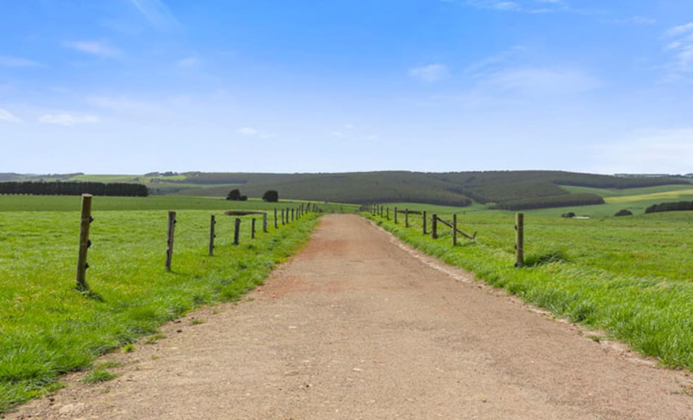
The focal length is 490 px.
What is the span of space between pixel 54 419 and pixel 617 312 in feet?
27.8

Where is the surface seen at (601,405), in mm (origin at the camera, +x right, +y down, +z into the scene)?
(2549, 1953, 4891)

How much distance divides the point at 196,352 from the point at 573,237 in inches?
1458

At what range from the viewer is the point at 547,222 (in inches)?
2913

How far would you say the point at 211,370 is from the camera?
5.88 meters

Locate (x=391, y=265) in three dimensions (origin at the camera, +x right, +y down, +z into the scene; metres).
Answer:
(1.57, 1.95, 17.27)

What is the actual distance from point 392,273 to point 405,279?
4.05ft

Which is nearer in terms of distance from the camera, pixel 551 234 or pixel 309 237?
pixel 309 237

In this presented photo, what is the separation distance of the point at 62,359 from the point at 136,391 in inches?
64.1

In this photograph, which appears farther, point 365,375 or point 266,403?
point 365,375

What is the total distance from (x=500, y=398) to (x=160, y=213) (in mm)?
61287

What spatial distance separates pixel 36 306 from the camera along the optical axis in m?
8.63

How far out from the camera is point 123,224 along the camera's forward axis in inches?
1662

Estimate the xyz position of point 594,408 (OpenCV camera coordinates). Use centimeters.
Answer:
(243, 195, 479)

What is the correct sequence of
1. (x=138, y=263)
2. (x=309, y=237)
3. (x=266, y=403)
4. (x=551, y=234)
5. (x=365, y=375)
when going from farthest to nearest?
(x=551, y=234) > (x=309, y=237) > (x=138, y=263) > (x=365, y=375) > (x=266, y=403)

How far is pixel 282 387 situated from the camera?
17.2 ft

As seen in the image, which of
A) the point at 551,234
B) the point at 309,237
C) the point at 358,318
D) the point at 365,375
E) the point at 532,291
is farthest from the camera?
the point at 551,234

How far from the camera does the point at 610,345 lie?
748 centimetres

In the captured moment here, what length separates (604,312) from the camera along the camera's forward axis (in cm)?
877

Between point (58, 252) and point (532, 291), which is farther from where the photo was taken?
point (58, 252)

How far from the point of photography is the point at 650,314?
26.8 feet

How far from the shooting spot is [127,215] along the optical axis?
55406 millimetres

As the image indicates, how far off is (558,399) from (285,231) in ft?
90.4
